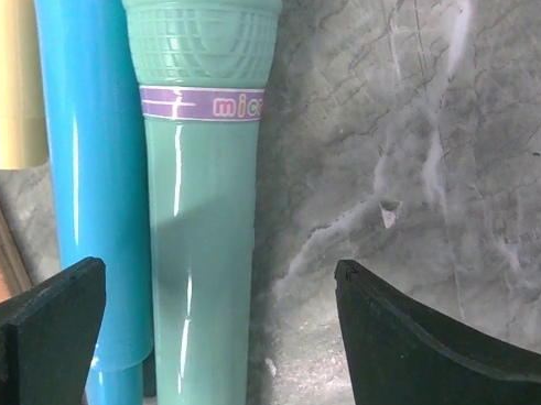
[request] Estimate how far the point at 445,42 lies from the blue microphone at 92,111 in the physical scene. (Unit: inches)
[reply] In the real scene, the blue microphone at 92,111 and the point at 445,42 are separated by 4.2 in, point to point.
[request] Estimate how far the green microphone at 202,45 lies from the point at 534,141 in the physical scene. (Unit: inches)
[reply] In the real scene, the point at 534,141 and the green microphone at 202,45 are separated by 3.8 in, point to point.
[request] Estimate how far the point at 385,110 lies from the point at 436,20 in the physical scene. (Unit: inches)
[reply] In the real scene, the point at 436,20 and the point at 385,110 are separated by 1.1 in, point to point.
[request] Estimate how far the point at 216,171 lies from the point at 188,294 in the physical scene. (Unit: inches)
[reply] In the real scene, the point at 188,294 and the point at 216,171 are separated by 1.6 in, point to point.
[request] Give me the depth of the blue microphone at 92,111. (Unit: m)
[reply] The range from the camera to the blue microphone at 92,111 is 0.146 m.
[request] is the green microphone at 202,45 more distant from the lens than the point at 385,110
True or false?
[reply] False
